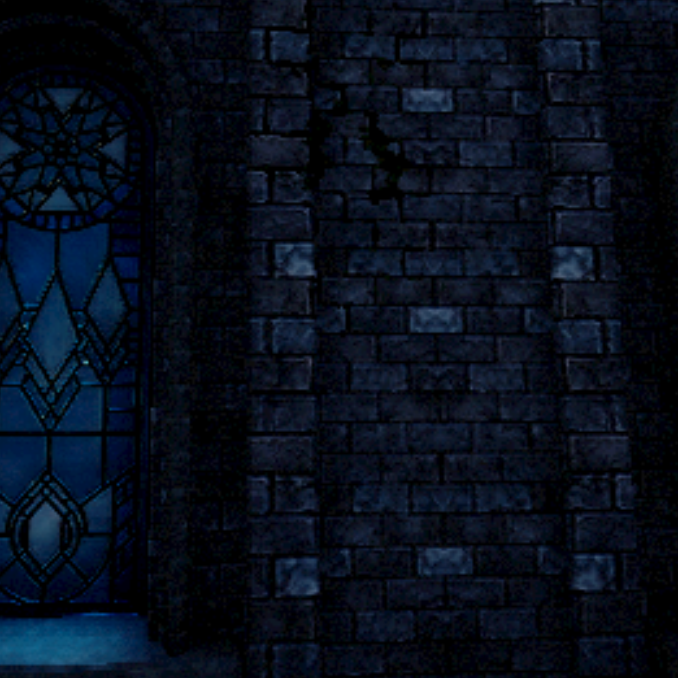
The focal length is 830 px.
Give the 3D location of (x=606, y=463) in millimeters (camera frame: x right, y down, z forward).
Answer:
(1663, 773, 5420)

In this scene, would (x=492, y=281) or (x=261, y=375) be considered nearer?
(x=261, y=375)

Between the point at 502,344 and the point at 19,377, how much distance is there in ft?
10.4

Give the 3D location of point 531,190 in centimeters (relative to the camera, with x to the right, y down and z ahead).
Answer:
(127, -100, 565)

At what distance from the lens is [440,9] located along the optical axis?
5.72m

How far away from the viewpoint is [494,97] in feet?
18.7

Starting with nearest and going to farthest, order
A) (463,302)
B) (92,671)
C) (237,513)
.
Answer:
1. (92,671)
2. (237,513)
3. (463,302)

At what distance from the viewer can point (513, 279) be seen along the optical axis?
555 cm

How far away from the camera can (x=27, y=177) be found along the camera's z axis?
5547 mm

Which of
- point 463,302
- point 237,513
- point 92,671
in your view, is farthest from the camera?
point 463,302

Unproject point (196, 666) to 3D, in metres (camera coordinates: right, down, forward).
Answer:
(-0.80, 1.79, 4.60)

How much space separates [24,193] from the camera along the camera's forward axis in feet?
18.1

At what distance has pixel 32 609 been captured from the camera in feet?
17.1

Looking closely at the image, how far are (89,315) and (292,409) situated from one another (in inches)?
61.0

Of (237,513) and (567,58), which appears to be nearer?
(237,513)

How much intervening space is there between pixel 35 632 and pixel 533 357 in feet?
11.6

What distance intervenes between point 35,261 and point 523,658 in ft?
13.2

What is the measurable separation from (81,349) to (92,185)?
114 centimetres

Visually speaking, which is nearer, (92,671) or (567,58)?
(92,671)

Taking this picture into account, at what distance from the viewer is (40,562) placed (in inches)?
207

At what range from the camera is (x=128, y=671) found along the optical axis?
4.54 m

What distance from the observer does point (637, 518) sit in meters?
5.48

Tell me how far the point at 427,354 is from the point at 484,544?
1222 mm
